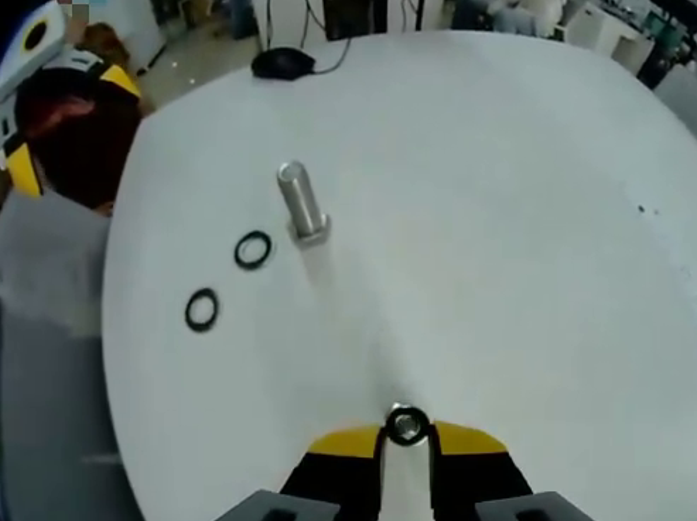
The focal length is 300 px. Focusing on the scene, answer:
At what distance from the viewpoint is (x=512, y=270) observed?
7.89 inches

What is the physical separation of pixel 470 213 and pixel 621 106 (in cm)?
47.7

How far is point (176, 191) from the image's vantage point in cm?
28.5

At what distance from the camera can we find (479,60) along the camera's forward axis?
369 mm

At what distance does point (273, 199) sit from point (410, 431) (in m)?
0.213

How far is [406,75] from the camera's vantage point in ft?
1.124

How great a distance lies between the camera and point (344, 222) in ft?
0.772

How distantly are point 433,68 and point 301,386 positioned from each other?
1.376 ft

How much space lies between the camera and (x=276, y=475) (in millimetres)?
154

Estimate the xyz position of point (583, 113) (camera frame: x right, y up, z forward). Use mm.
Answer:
(325, 231, 299)

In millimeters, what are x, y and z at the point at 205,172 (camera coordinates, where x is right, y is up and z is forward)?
(-156, 97, 290)

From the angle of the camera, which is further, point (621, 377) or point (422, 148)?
point (422, 148)

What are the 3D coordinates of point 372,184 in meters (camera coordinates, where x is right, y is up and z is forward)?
(0.019, 0.066, 0.251)

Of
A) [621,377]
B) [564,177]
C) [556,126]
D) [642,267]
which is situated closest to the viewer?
[621,377]

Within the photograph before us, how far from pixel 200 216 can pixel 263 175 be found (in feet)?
0.235

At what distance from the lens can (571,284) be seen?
189mm

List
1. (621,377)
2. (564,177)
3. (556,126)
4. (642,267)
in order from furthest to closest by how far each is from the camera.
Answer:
(556,126) → (564,177) → (642,267) → (621,377)

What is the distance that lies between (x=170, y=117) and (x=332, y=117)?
0.949 feet

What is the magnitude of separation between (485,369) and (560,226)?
0.148 metres

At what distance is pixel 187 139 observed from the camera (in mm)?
333

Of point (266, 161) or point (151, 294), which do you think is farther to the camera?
point (266, 161)

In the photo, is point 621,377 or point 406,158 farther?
point 406,158

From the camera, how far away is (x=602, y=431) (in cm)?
13.2
